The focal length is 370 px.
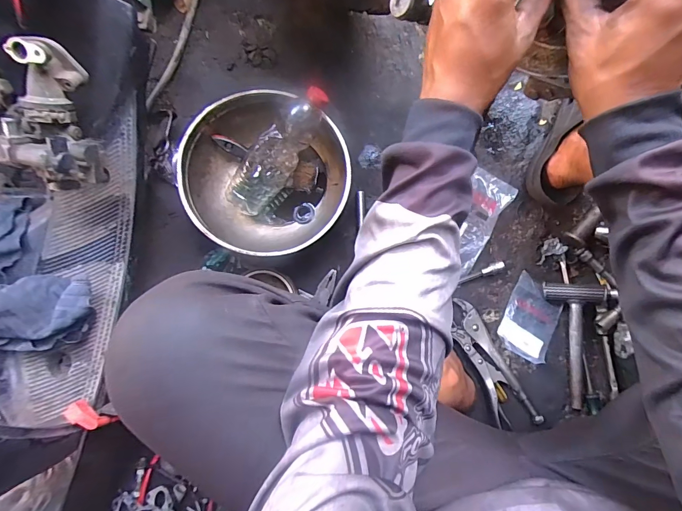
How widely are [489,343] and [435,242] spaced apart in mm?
419

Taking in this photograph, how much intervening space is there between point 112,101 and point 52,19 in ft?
0.34

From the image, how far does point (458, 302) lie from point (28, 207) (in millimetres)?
678

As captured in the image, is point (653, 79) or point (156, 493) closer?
point (653, 79)

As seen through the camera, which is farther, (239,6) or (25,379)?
(239,6)

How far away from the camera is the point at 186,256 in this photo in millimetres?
728

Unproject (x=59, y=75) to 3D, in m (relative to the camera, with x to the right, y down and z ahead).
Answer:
(-0.293, -0.191, 0.422)

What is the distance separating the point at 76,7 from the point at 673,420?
69.4 centimetres

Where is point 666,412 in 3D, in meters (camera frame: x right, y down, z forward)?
(0.227, 0.110, 0.242)

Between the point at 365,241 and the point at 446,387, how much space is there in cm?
31.2

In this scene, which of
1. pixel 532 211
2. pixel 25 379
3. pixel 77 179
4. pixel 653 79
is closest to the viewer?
pixel 653 79

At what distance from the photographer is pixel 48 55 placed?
402 millimetres

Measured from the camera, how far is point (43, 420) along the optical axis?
1.794ft

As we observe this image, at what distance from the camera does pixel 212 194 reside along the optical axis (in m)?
0.62

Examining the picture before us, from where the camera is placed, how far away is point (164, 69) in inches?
25.80

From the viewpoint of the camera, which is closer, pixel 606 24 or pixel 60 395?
pixel 606 24

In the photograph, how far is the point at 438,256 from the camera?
0.28 metres

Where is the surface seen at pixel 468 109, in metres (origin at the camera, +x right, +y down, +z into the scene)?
(0.098, -0.112, 0.277)

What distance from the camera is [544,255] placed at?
2.138 feet

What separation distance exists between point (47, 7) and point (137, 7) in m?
0.11

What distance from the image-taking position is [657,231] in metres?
0.23

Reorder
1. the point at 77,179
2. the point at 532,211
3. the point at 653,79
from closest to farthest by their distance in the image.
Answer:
1. the point at 653,79
2. the point at 77,179
3. the point at 532,211

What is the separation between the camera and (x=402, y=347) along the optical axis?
276 mm
